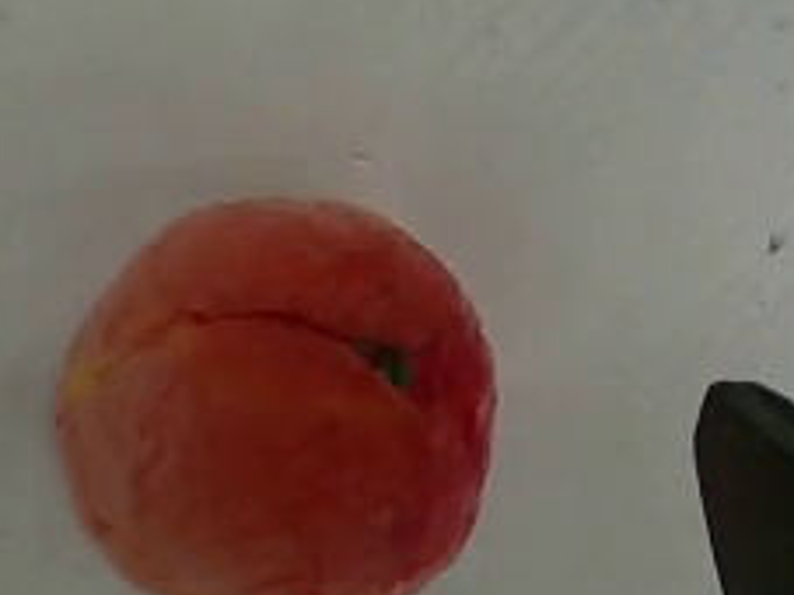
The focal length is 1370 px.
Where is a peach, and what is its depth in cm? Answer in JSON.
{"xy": [278, 460], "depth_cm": 18.6}
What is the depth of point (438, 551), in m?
0.200
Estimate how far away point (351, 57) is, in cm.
22.9
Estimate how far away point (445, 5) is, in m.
0.227
